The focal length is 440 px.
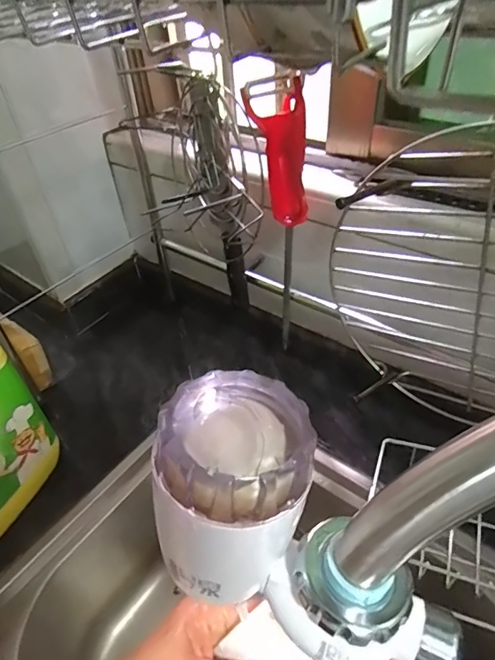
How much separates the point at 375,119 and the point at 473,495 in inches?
16.82

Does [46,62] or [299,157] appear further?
[46,62]

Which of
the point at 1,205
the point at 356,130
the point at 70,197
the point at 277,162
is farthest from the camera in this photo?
the point at 1,205

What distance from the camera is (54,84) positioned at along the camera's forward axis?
597mm

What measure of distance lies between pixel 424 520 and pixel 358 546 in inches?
1.20

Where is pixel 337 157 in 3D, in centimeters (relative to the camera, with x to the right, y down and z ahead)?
(10.5, -20.0, 50.9)

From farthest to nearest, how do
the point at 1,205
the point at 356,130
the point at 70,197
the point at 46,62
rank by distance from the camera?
the point at 1,205, the point at 70,197, the point at 46,62, the point at 356,130

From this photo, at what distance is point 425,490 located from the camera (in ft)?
0.481

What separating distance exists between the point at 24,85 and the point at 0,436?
449mm

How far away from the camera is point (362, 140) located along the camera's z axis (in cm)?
48.4

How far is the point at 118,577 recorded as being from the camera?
1.927 feet

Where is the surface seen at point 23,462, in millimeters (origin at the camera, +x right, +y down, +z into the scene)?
(-241, 143, 470)

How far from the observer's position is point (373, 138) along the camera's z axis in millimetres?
482

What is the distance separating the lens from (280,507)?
0.505 ft

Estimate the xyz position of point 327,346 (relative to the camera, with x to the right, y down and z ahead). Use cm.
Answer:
(10.6, 2.1, 58.0)

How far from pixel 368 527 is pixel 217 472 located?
62 millimetres

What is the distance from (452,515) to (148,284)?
28.91 inches

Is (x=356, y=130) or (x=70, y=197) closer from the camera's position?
(x=356, y=130)

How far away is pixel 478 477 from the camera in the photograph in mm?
139

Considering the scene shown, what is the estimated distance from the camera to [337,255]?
0.462 metres

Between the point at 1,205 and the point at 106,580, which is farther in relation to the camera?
the point at 1,205

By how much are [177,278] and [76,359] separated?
0.211 m

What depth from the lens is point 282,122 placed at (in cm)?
39.6
